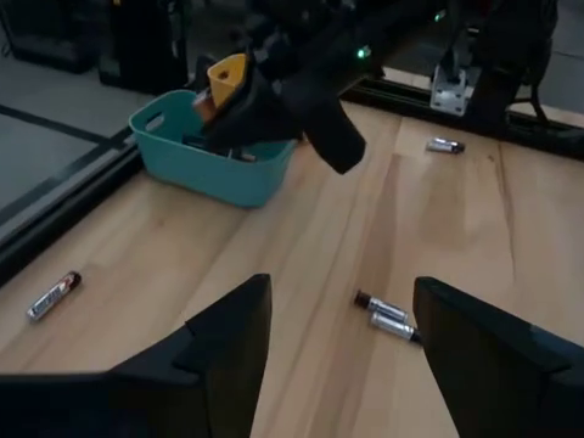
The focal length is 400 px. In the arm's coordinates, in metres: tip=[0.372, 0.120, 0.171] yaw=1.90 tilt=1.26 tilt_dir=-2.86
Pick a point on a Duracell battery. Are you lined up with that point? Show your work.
Duracell battery: pixel (366, 302)
Spot straight below the gripper: below the picture
Offset right in the picture ≈ 0.059 m
Offset up in the picture ≈ 0.134 m
Picture right, in the arm's axes = (cos(yaw), sin(yaw)) = (cos(1.90), sin(1.90)) = (-0.323, 0.946)
Picture up, in the arm's axes = (-sin(yaw), cos(yaw)) = (-0.946, -0.323)
Move = offset right × picture right + offset up × picture up = 0.059 × (-0.323, 0.946) + 0.134 × (-0.946, -0.323) = (-0.146, 0.013) m
New position = tip + move = (0.372, 0.120) + (-0.146, 0.013) = (0.226, 0.133) m
Distance to move = √((-0.146)² + 0.013²) = 0.147 m
Lined up (within 0.02 m)? 0.147 ≥ 0.02, so no
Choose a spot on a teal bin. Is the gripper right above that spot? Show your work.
Teal bin: pixel (242, 183)
Spot straight below the gripper: below the picture
Offset right in the picture ≈ -0.053 m
Offset up in the picture ≈ 0.235 m
Picture right, in the arm's axes = (cos(yaw), sin(yaw)) = (cos(1.90), sin(1.90)) = (-0.323, 0.946)
Picture up, in the arm's axes = (-sin(yaw), cos(yaw)) = (-0.946, -0.323)
Move = offset right × picture right + offset up × picture up = -0.053 × (-0.323, 0.946) + 0.235 × (-0.946, -0.323) = (-0.205, -0.126) m
New position = tip + move = (0.372, 0.120) + (-0.205, -0.126) = (0.167, -0.006) m
Distance to move = √((-0.205)² + (-0.126)²) = 0.241 m
Lined up (within 0.02 m)? 0.241 ≥ 0.02, so no
